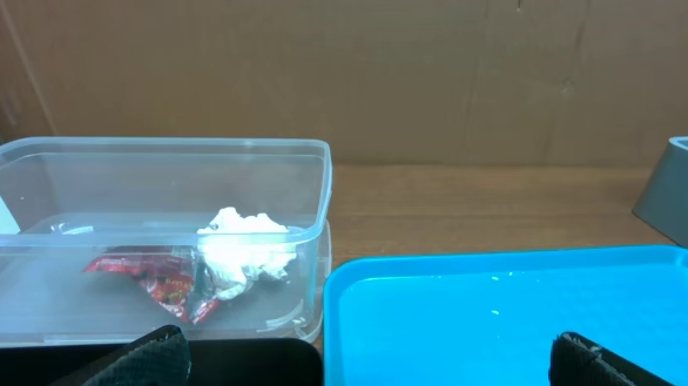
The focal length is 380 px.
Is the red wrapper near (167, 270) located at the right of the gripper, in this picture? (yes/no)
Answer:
No.
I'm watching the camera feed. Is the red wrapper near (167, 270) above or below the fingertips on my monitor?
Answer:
Above.
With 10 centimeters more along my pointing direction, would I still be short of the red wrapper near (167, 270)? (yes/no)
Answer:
Yes.
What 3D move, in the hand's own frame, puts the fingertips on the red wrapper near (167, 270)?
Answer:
14.4 centimeters left, 8.3 centimeters down, 15.2 centimeters forward.
